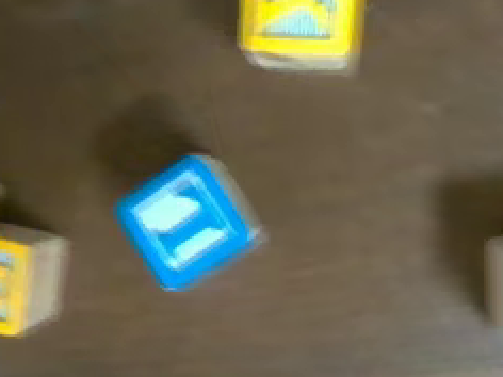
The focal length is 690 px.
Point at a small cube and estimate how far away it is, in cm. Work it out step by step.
Pixel: (190, 222)
Opposite edges: (158, 175), (220, 267)
Span in the image = √((220 − 158)² + (267 − 175)²) = 111 px
True span ≈ 3.2 cm
Depth = focal length × true span / span in the image = 690 × 3.2 / 111 = 19.9 cm
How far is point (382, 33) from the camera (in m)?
0.216
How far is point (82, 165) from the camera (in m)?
0.238
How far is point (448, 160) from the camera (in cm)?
21.7
